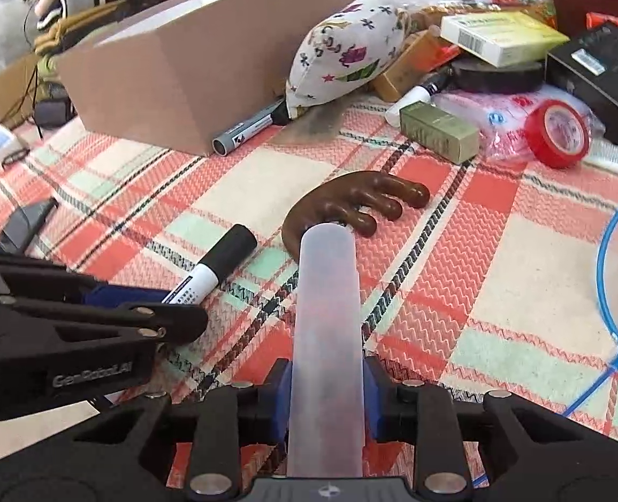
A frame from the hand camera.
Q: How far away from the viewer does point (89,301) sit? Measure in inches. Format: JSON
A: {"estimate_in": 6.5}
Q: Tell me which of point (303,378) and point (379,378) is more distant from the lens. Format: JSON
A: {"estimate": "point (303,378)"}
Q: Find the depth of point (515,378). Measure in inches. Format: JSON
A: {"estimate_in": 5.7}
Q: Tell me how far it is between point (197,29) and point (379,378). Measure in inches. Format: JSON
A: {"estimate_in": 11.1}
